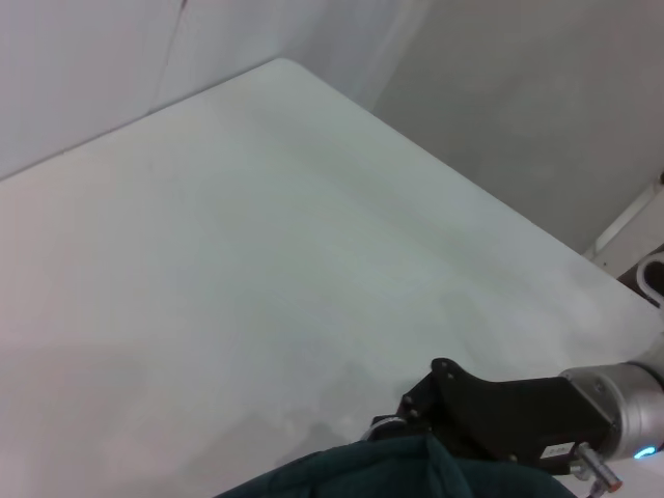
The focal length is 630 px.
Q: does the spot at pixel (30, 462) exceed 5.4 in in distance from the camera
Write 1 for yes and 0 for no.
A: 1
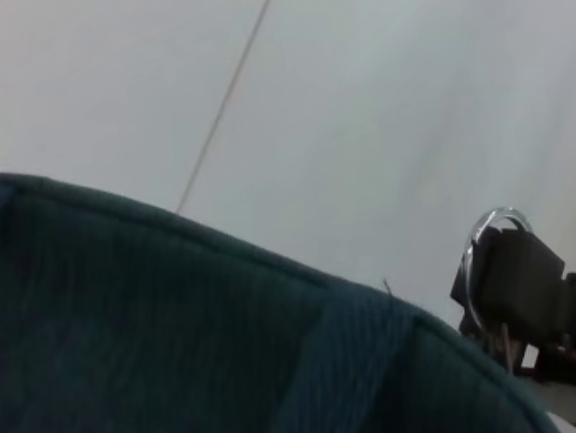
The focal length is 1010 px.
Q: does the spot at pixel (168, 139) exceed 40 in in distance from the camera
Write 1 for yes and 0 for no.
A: 0
